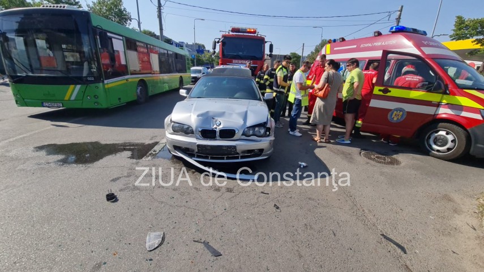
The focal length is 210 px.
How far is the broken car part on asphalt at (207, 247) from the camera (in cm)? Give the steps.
Endpoints: (193, 239), (221, 255)
Physical size ≈ 31.3 cm
Apparent size = √((221 - 193)² + (255 - 239)²) = 32 px
Distance from the camera = focal length · physical size / apparent size = 210 · 31.3 / 32 = 205.4 cm
